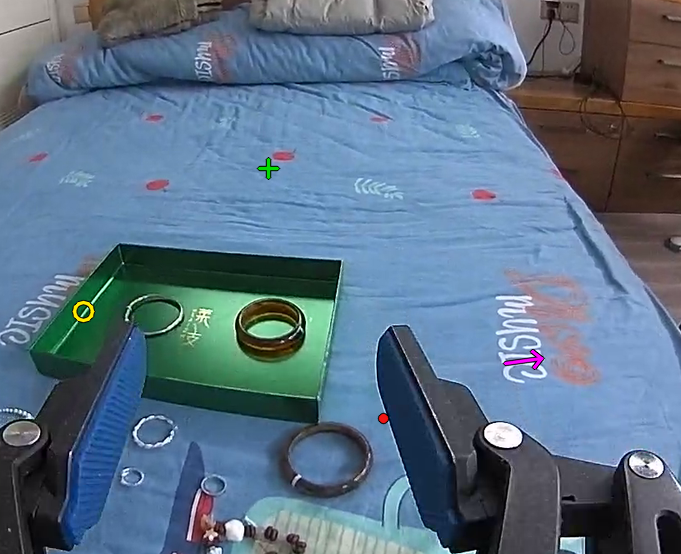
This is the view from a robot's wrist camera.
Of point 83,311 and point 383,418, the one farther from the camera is point 83,311.
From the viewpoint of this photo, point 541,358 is 512 mm away.
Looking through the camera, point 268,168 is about 920 mm away.
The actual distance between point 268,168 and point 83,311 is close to 474 mm.
